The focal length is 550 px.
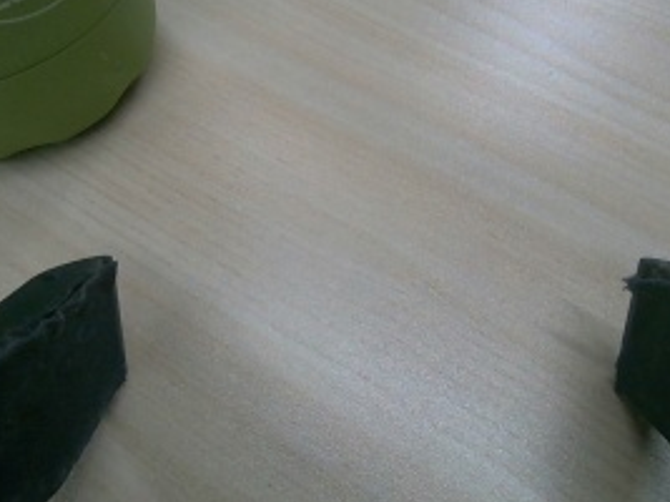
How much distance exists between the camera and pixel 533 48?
0.138m

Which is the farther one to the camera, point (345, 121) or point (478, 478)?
point (345, 121)

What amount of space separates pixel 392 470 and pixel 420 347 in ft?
0.074

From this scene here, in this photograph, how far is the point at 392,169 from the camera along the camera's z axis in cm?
12.2

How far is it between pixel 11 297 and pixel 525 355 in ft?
0.283

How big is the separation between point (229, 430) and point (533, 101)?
0.100 m

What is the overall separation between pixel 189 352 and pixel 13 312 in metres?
0.041

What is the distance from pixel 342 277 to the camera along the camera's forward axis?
11.0cm

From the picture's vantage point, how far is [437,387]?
0.101m

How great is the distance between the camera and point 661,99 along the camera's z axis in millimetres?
132

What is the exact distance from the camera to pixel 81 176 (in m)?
0.118

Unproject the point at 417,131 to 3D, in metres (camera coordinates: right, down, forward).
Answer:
(0.019, -0.028, 0.126)

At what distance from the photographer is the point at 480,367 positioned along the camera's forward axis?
0.337ft

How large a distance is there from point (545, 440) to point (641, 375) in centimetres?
2.3

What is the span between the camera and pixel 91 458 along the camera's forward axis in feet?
0.306

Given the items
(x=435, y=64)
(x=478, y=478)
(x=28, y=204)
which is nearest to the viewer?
(x=478, y=478)

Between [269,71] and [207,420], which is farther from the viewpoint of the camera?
[269,71]

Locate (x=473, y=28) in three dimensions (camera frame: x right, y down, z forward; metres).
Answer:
(0.036, -0.058, 0.141)

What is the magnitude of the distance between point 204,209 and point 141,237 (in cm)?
1.4

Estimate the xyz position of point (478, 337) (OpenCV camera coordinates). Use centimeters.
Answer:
(2.7, 1.6, 10.5)

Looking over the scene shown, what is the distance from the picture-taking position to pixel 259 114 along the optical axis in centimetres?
12.7

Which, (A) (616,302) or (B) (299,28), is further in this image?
(B) (299,28)

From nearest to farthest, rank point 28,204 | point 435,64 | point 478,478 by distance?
1. point 478,478
2. point 28,204
3. point 435,64
